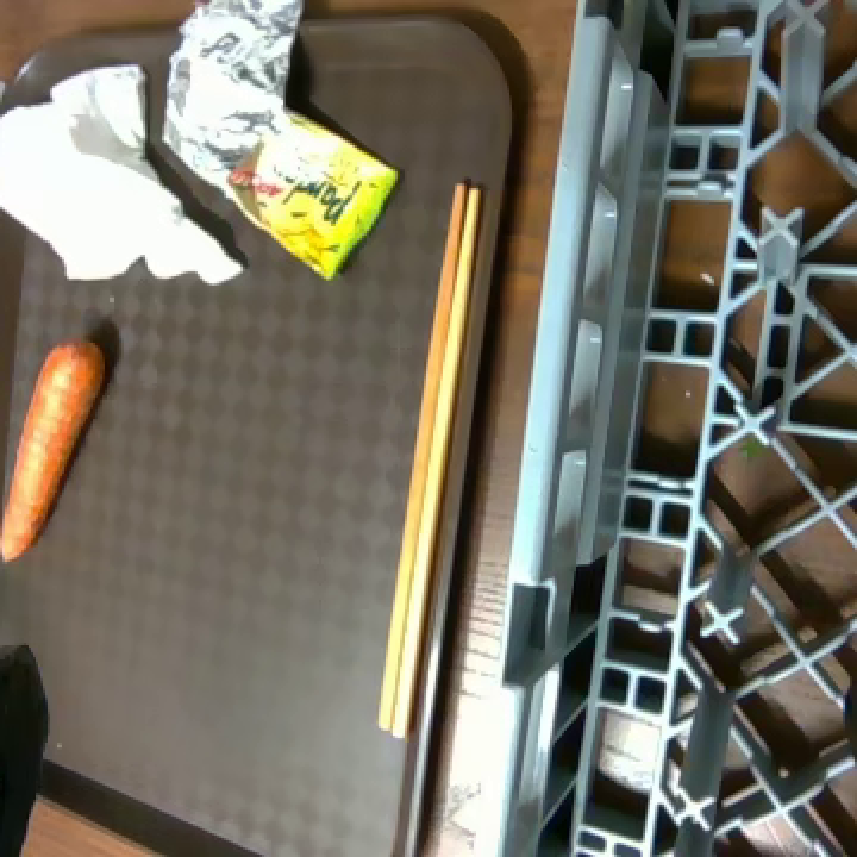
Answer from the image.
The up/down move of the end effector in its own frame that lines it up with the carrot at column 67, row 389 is 3 inches down.
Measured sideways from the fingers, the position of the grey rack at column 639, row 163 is 2 inches right.
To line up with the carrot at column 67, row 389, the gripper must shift left.
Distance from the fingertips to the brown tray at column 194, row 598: 13 inches.
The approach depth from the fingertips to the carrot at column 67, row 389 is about 11 inches.
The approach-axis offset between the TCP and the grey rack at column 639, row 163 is 8 inches.
